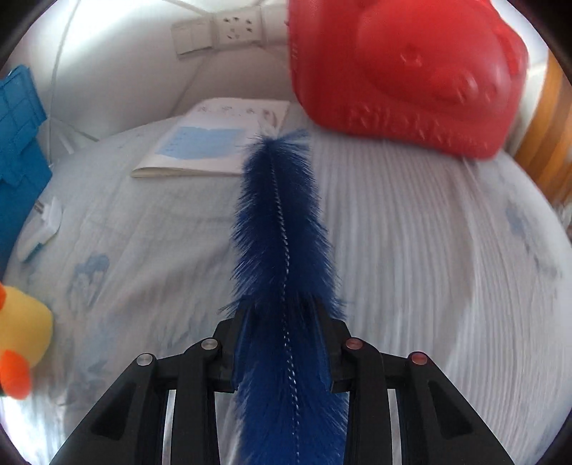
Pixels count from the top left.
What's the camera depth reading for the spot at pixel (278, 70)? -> 31.6 cm
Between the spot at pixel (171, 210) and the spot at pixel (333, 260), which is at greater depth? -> The spot at pixel (171, 210)
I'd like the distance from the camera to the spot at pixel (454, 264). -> 13.7 cm
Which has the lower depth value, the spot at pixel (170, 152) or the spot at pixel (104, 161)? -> The spot at pixel (170, 152)
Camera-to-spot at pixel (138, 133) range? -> 29.1 cm
